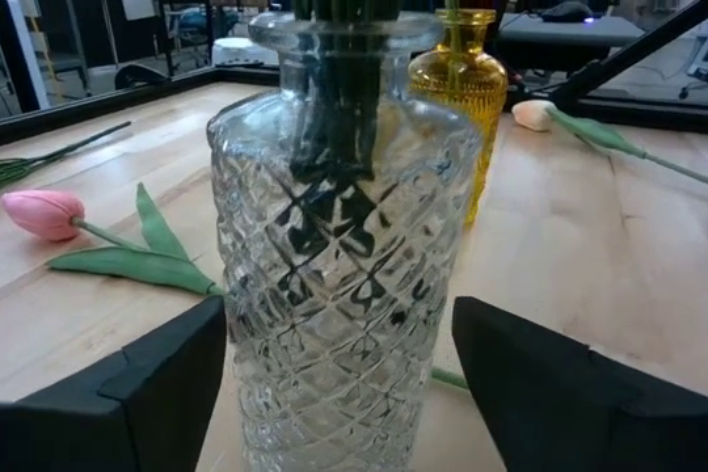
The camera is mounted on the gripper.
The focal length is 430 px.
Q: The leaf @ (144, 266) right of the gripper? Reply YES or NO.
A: NO.
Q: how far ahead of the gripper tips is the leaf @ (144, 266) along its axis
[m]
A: Looks like 0.116 meters.
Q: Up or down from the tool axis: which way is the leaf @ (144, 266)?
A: In the gripper's frame, pointing straight at the leaf @ (144, 266) requires the gripper to move down.
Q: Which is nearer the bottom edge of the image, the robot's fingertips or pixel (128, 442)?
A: Pixel (128, 442) is closer to the bottom edge than the robot's fingertips.
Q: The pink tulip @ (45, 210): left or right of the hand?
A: Left for the pink tulip @ (45, 210).
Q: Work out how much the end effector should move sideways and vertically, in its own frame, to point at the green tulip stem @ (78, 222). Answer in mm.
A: The gripper should go 153 millimeters to the left and 25 millimeters down.
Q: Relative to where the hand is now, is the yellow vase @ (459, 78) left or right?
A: My answer: right.
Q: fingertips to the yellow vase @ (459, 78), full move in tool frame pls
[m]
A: The TCP reaches the yellow vase @ (459, 78) after a tool-frame translation of 0.078 meters to the right, 0.060 meters up and 0.163 meters forward.
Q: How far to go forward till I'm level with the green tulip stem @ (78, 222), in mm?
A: That'd be 157 millimeters.
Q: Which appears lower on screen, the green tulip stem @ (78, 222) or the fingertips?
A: In the image, the fingertips appear lower than the green tulip stem @ (78, 222).
